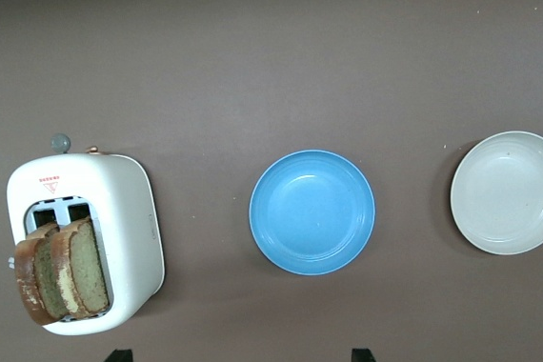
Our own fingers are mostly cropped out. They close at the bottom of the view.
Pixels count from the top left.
Need the left-right offset of the toaster wrt the fingertips.
22.9 centimetres left

How far forward along the gripper's axis does the blue plate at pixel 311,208 sit relative to the gripper's fingertips?
43.9 centimetres

Check the distance from my fingertips to the bread slice at pixel 74,251.
30.5 centimetres

Should you shift left or right to be lined up with the blue plate?
right

Would moving the gripper 10 centimetres in its pointing direction leave it still before the toaster? Yes or no?
yes

From the end effector's own viewpoint, up or down to point at the blue plate?
up

